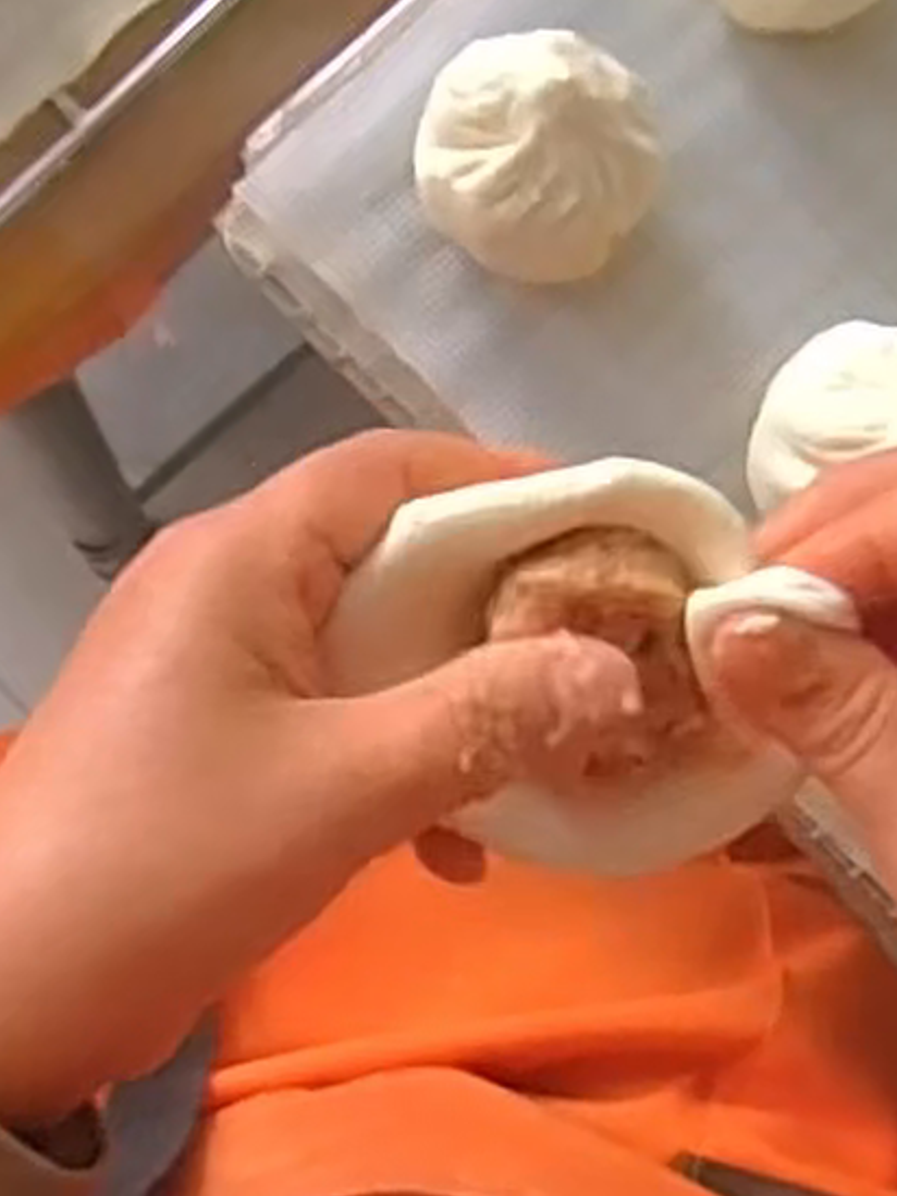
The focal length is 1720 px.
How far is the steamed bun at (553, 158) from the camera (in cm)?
40.0
